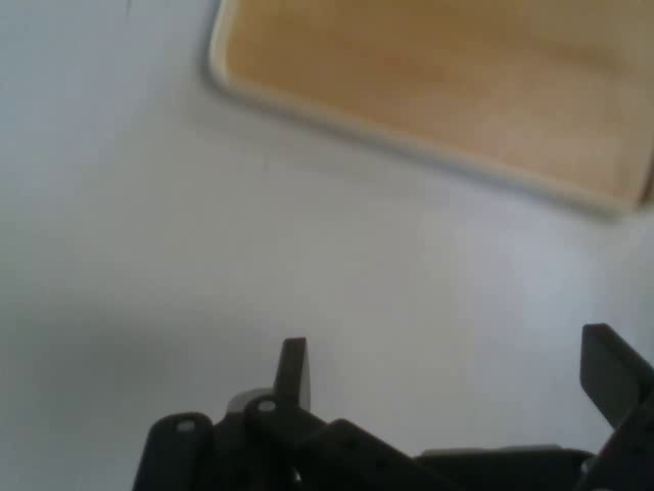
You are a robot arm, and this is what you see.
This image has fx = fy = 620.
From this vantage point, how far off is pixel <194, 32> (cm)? 38.0 cm
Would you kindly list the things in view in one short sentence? A wooden-looking tray, a pale surface and a black gripper are in view.
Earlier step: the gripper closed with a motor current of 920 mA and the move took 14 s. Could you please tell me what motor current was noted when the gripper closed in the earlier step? The motor current noted was 920 mA.
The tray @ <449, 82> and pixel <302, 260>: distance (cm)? 14.2 cm
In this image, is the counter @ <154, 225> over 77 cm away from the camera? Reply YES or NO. NO
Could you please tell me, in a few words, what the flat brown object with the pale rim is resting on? On a pale, smooth surface
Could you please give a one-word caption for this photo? Robotics
